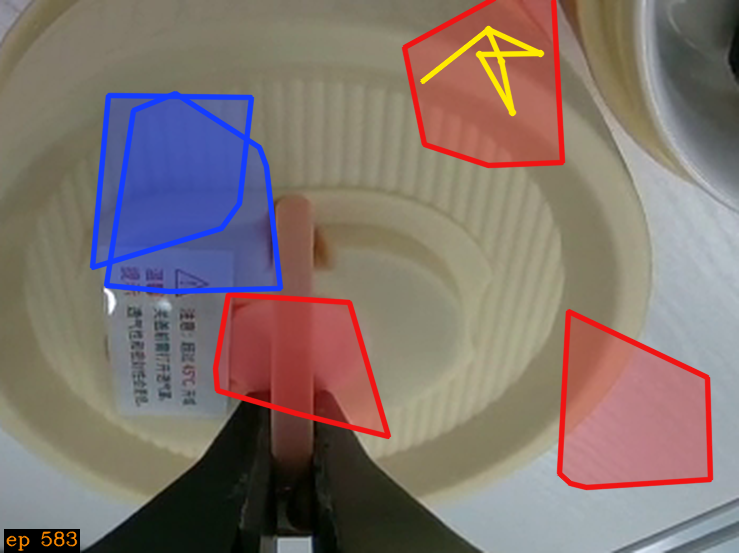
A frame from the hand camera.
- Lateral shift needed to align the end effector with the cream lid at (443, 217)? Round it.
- 0.02 m to the right.
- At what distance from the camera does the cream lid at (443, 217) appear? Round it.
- 0.13 m.
